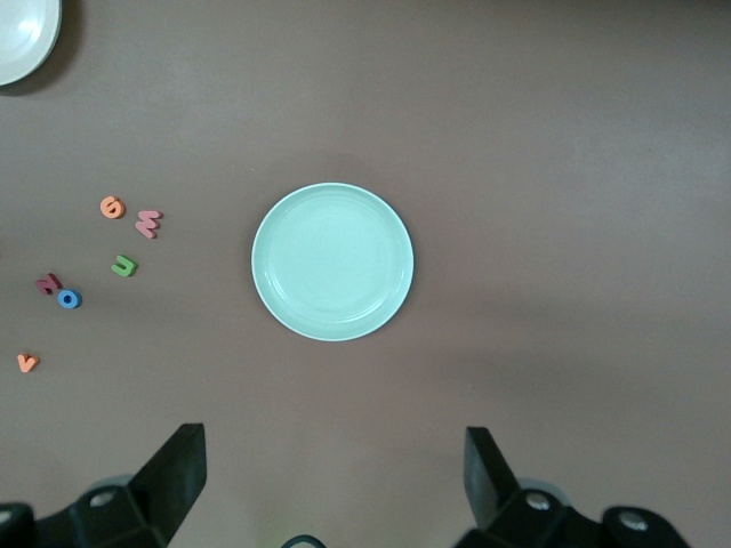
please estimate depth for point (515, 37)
Roughly 51.3 centimetres
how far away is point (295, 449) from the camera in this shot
Roughly 62.9 centimetres
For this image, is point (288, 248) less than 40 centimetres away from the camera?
No
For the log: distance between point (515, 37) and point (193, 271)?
Roughly 48.9 centimetres
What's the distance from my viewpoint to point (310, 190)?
Roughly 52.7 centimetres
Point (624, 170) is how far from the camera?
Roughly 54.4 centimetres
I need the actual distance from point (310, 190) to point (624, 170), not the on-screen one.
Roughly 38.8 centimetres
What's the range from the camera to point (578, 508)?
Roughly 64.3 centimetres
